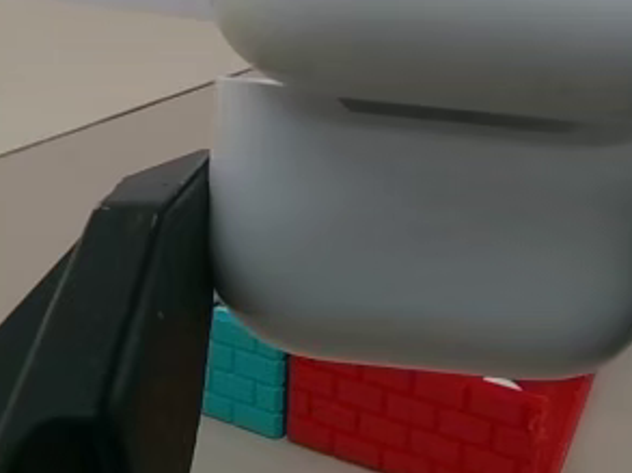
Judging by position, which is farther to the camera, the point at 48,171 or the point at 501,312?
the point at 48,171

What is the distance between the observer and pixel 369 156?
87 mm

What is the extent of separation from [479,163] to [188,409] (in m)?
0.038

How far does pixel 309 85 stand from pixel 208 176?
0.018 metres

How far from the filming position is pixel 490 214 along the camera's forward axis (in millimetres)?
87

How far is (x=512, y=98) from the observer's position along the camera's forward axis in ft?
0.259

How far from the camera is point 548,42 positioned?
0.074 m

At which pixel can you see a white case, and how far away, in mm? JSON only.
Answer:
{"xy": [471, 156], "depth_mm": 86}

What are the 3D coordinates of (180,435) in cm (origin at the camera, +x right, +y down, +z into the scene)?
(-1.3, 1.8, 8.2)

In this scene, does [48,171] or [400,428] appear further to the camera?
[48,171]

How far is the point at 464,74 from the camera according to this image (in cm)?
7.7

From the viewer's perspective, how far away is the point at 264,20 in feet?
0.251

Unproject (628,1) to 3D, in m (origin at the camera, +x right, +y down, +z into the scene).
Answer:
(0.027, -0.021, 0.072)

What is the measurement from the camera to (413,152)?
0.086m

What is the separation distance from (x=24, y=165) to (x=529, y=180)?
1.263 ft

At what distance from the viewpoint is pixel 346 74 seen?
0.079m

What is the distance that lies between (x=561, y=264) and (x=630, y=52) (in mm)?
24
